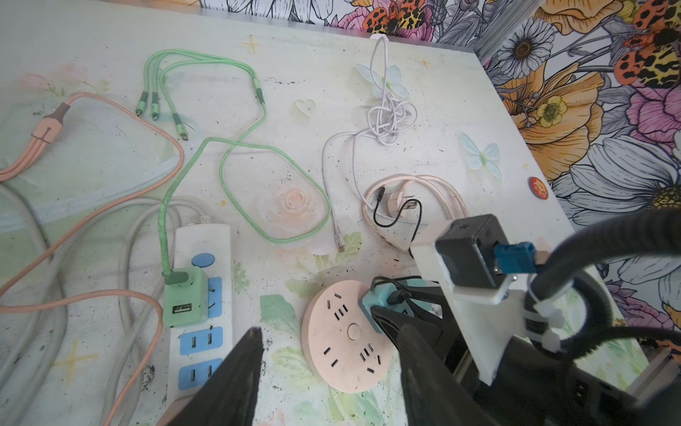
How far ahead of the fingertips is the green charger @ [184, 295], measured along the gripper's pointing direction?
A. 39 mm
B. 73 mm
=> B. 73 mm
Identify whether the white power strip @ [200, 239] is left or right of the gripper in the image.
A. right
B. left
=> B. left
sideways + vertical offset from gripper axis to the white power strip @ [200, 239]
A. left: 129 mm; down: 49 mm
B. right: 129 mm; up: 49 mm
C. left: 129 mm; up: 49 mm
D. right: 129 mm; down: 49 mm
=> A. left: 129 mm; down: 49 mm
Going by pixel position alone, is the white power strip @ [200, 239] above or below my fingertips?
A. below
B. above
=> B. above
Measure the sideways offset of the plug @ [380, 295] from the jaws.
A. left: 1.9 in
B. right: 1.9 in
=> B. right: 1.9 in
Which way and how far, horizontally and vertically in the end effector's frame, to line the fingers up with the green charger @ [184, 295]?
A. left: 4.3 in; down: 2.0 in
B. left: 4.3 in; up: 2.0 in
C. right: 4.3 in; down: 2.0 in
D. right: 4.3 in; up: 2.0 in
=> A. left: 4.3 in; down: 2.0 in
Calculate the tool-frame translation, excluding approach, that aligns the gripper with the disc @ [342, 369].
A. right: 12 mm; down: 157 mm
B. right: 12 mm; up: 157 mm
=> A. right: 12 mm; down: 157 mm
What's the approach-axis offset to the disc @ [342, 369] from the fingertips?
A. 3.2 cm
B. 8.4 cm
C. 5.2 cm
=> B. 8.4 cm
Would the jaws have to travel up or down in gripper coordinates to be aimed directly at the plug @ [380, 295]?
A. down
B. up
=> A. down
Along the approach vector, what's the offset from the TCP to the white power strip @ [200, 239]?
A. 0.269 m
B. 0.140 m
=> B. 0.140 m
